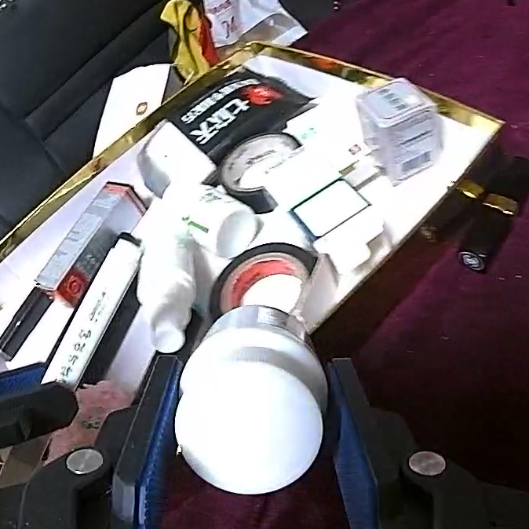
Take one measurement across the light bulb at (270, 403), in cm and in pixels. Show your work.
Actual size: about 3.0 cm
Edge pixels: (180, 392), (325, 410)
Apparent size = sqrt((325 - 180)^2 + (410 - 392)^2) = 146 px
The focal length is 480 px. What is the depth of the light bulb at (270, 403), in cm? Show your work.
Depth = focal length * actual size / apparent size = 480 * 3.0 / 146 = 9.9 cm
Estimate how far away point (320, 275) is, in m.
0.22
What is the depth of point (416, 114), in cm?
23.6
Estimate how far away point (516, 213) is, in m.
0.23
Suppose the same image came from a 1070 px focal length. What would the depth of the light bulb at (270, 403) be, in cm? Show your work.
Depth = focal length * actual size / apparent size = 1070 * 3.0 / 146 = 22.0 cm
